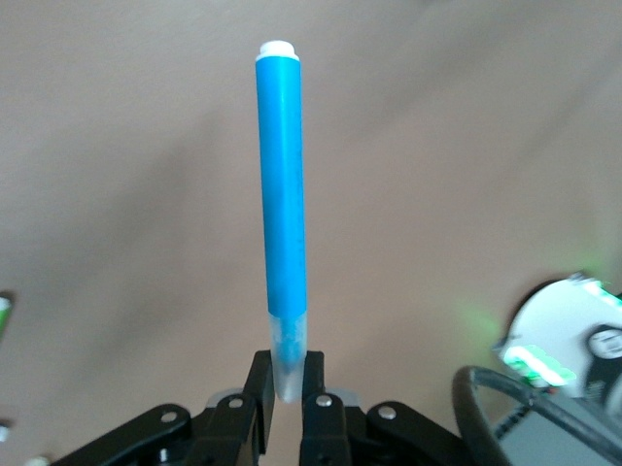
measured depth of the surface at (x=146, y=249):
0.344 m
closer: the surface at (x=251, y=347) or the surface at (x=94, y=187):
The surface at (x=94, y=187)
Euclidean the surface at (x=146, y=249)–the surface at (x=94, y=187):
0.068 m
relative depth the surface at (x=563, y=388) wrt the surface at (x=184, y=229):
0.167 m
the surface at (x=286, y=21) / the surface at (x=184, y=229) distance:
0.202 m
